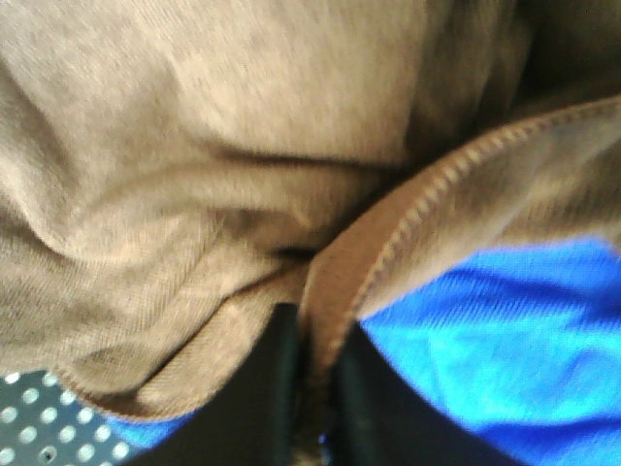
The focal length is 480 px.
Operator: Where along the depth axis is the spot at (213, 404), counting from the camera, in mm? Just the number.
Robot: 74
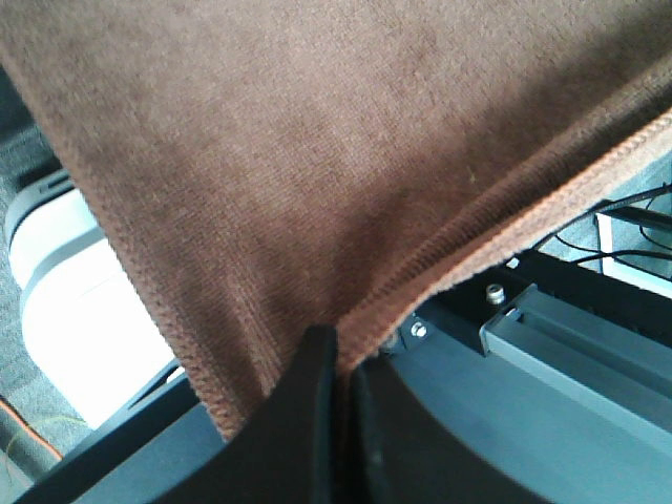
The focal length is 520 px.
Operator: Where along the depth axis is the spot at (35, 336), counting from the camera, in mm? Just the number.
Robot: 415
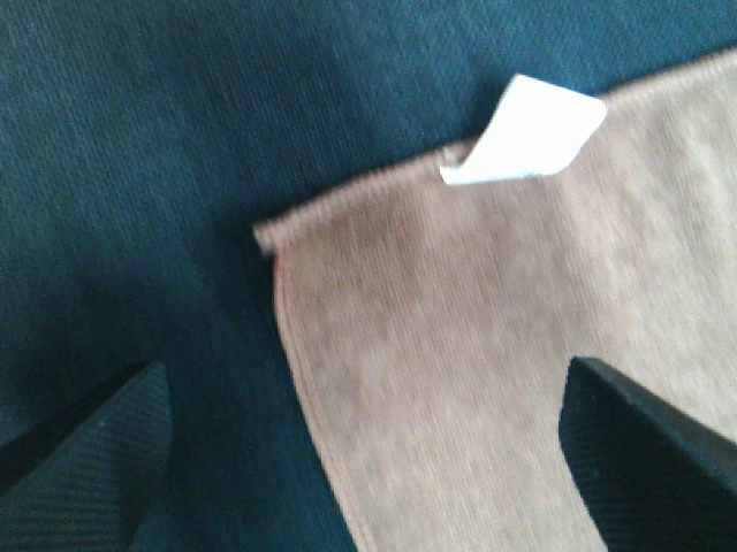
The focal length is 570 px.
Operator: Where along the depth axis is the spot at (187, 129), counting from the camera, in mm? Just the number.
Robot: 136
